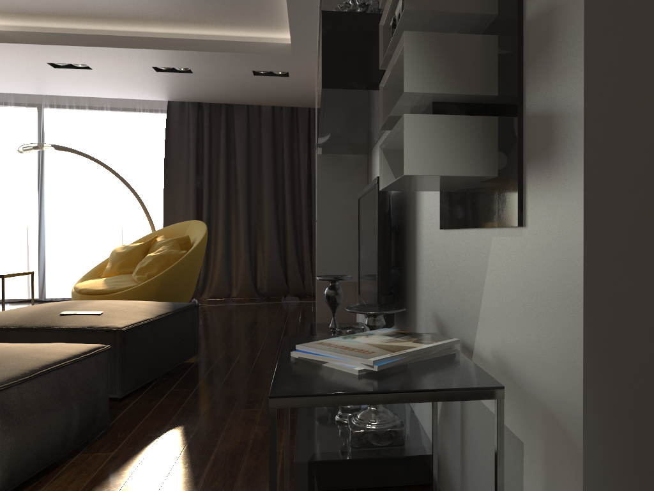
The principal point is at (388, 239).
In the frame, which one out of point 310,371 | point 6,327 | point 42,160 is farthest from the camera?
point 42,160

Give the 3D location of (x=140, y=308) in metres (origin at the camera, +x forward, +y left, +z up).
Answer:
(3.35, 1.48, -0.41)

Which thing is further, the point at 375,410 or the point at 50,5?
the point at 50,5

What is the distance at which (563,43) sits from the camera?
3.13 ft

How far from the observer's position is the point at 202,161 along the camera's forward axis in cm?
724

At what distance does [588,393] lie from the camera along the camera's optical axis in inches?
35.0

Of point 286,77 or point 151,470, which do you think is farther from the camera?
point 286,77

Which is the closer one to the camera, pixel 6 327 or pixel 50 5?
pixel 6 327

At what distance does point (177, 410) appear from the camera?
8.99 feet

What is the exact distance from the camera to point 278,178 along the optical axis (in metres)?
7.47

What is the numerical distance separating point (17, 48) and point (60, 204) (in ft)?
8.57

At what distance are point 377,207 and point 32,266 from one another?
6431mm

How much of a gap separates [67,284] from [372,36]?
21.1ft

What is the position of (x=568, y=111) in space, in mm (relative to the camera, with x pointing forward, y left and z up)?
(938, -300, 214)

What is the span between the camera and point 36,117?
7051mm

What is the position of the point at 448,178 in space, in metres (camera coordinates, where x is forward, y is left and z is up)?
(1.29, -0.14, 0.14)

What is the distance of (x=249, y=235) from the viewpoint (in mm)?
7363

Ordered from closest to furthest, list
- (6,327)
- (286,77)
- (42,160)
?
1. (6,327)
2. (286,77)
3. (42,160)

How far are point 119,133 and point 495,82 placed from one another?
715 centimetres

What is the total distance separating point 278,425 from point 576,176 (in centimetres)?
203

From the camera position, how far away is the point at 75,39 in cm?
491

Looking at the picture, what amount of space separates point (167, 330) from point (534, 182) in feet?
9.28

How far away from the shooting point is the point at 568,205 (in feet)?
3.07
